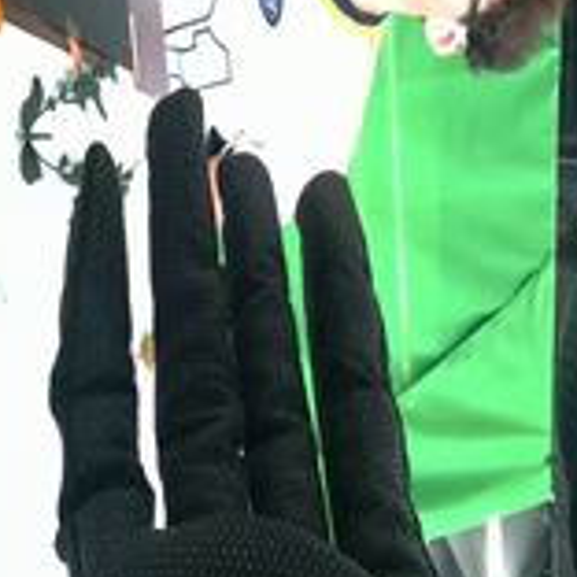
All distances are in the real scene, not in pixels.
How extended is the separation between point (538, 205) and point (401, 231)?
1.457ft

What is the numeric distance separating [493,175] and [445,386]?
422 millimetres

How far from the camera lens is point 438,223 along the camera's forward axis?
1.455 meters

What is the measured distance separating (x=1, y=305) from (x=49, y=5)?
119 millimetres

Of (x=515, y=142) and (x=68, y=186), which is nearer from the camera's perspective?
(x=68, y=186)

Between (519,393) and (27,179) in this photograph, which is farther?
(519,393)

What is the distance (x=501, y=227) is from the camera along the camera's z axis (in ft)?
4.811

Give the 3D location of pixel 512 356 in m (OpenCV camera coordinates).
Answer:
(0.762, 0.135, 1.501)

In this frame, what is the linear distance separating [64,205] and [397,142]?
52.81 inches

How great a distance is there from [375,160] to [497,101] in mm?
397

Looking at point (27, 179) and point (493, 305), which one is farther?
point (493, 305)

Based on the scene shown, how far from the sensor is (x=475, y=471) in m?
1.514

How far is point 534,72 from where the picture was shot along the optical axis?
1.436 metres

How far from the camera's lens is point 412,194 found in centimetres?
144.7

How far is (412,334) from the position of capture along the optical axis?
147.9 cm

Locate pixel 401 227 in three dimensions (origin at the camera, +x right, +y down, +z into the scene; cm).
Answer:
(37.4, -11.3, 145.6)

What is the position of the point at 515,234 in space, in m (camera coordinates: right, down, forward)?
(0.750, -0.097, 1.469)

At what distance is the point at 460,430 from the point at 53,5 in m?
1.510

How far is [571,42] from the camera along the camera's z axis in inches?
103.91

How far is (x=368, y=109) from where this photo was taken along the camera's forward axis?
1448 mm

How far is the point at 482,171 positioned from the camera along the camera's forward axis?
1.451m
